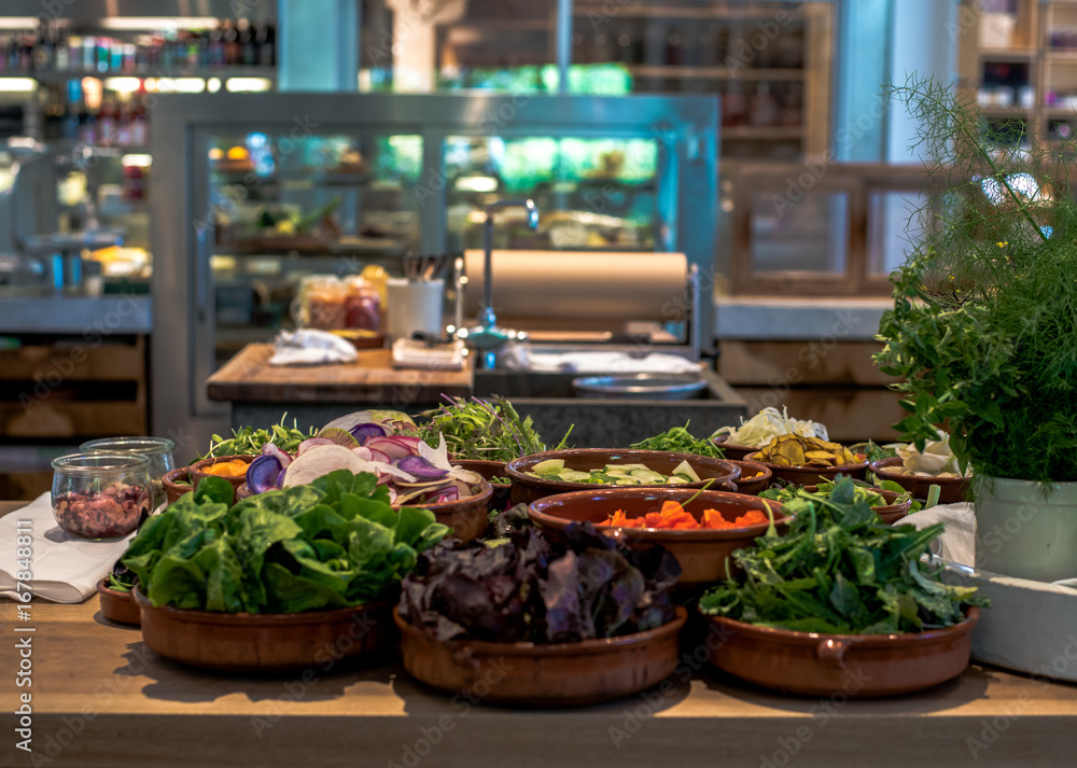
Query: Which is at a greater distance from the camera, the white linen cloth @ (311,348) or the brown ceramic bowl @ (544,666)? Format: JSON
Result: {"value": "white linen cloth"}
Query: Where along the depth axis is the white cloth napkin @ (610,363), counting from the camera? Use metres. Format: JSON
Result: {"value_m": 3.372}
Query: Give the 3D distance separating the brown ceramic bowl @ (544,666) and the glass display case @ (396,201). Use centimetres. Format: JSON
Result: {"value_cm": 324.9}
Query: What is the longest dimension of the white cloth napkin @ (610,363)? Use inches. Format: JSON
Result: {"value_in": 14.0}
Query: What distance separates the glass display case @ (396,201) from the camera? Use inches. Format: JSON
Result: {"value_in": 188.0}
